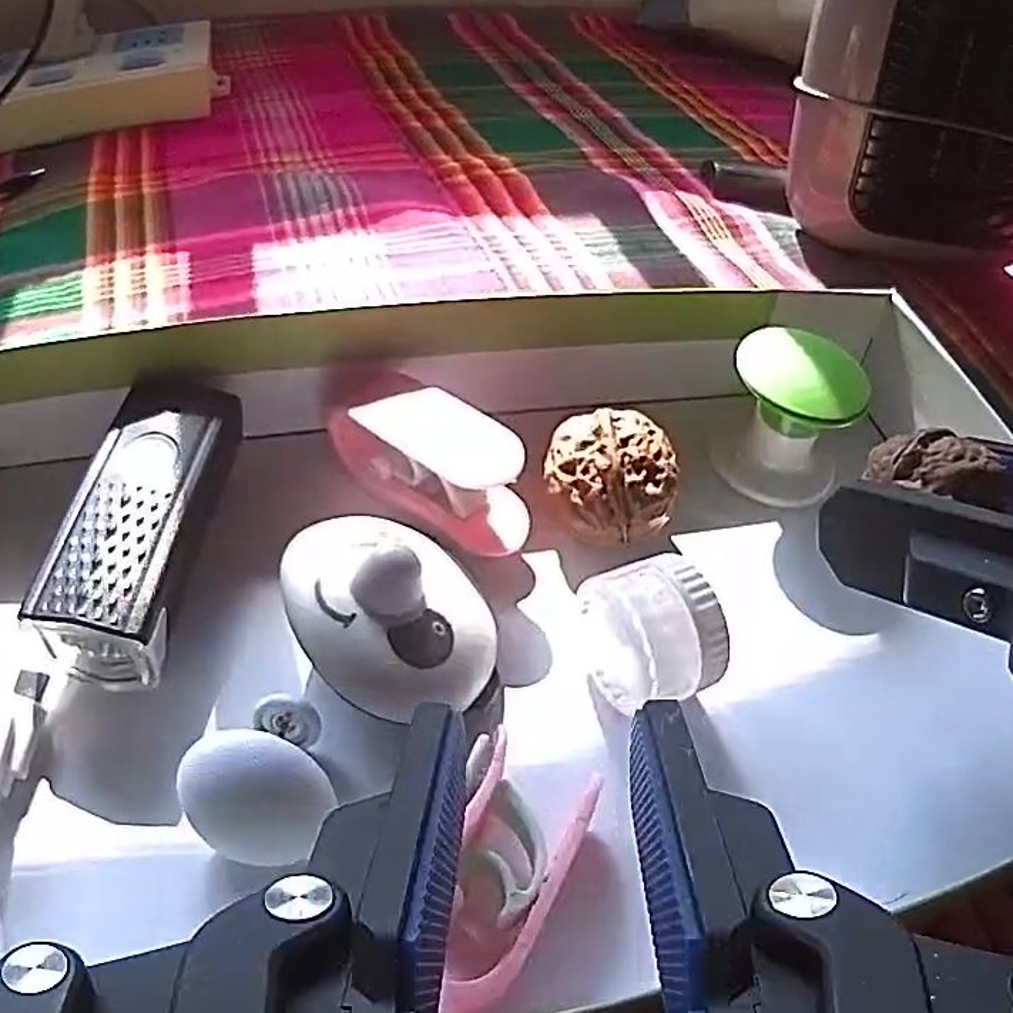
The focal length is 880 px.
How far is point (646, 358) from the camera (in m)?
0.217
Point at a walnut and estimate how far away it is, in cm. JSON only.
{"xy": [613, 466], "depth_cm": 17.9}
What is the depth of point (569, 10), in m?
0.492
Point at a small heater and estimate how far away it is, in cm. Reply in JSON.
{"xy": [953, 47], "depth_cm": 24.1}
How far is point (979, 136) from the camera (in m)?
0.263
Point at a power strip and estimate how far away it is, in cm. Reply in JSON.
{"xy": [154, 73], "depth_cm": 30.9}
